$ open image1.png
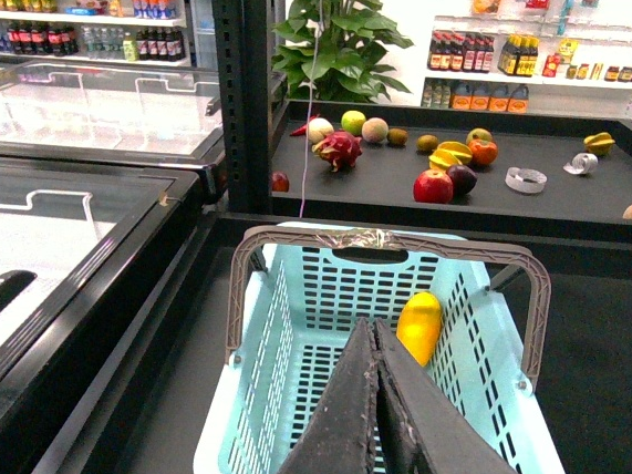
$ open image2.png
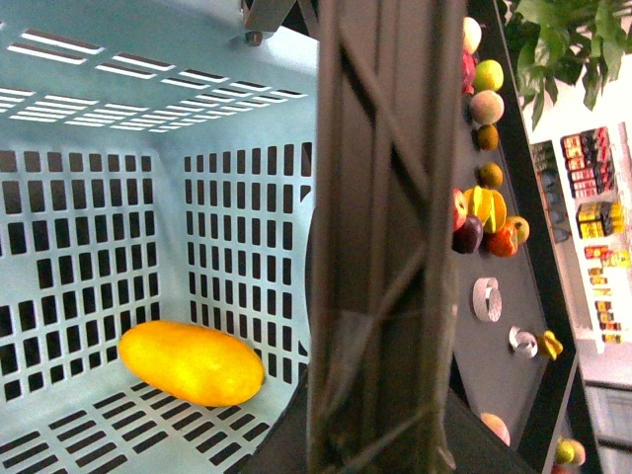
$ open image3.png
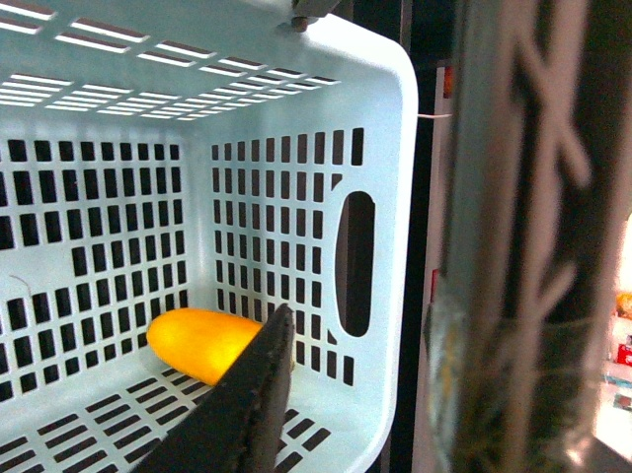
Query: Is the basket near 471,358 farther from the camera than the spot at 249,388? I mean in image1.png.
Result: Yes
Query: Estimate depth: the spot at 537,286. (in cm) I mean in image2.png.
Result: I'd say 125.1 centimetres.
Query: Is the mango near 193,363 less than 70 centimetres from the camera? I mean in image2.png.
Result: Yes
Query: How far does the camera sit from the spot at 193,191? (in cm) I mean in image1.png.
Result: Somewhere near 84.6 centimetres.
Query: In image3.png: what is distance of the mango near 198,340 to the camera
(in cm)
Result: That's 30.0 centimetres.
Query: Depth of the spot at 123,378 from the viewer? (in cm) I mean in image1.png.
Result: It's about 55.5 centimetres away.
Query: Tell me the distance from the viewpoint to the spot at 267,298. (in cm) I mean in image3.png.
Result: Somewhere near 33.0 centimetres.
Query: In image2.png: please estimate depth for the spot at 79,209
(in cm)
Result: Maybe 30.1 centimetres.
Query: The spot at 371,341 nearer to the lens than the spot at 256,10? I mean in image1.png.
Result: Yes
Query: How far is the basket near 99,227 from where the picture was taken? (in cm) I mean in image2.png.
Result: That's 31.6 centimetres.
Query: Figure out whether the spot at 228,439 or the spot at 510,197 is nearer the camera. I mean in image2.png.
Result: Going with the spot at 228,439.
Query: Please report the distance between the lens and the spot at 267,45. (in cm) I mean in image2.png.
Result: 17.3 centimetres or so.
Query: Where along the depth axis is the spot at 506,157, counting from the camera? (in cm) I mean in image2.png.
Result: 114.1 centimetres or so.
